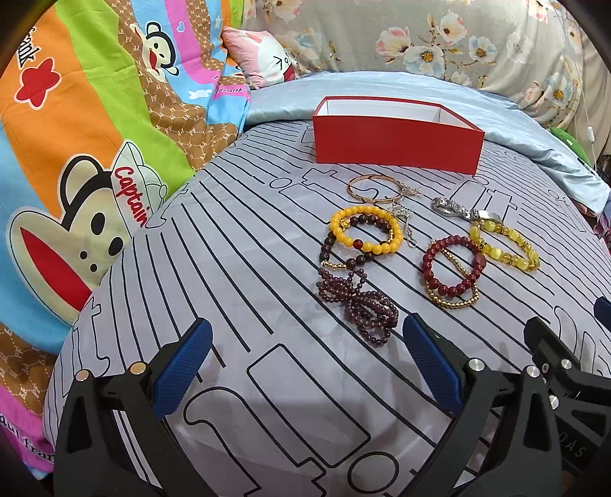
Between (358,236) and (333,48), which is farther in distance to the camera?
(333,48)

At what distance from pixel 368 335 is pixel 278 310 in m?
0.060

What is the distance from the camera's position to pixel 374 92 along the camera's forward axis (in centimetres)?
55.2

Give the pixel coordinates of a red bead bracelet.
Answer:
(451,268)

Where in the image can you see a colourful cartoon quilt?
(88, 153)

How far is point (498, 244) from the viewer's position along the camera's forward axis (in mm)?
167

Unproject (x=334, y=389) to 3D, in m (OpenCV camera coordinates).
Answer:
(0.015, 0.076, 0.110)

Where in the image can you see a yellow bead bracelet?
(367, 229)

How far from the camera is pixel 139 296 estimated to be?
16.5 cm

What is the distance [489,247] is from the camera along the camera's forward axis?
0.525ft

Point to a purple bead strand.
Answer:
(359, 302)

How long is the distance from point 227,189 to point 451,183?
0.274 m

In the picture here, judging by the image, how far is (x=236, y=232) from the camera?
21.0 centimetres

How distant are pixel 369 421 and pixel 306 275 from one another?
0.354 ft

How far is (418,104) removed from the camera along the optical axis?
0.345m

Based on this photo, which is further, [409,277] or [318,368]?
[409,277]

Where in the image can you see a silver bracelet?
[458, 208]

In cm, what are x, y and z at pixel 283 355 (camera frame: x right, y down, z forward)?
(-1.3, 6.3, 12.8)

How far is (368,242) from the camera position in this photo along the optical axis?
0.170 m

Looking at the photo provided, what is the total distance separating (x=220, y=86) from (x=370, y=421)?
2.647ft

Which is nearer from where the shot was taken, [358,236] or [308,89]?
[358,236]

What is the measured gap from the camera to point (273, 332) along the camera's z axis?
0.139m

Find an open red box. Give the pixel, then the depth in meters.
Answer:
(397,143), 0.253 meters
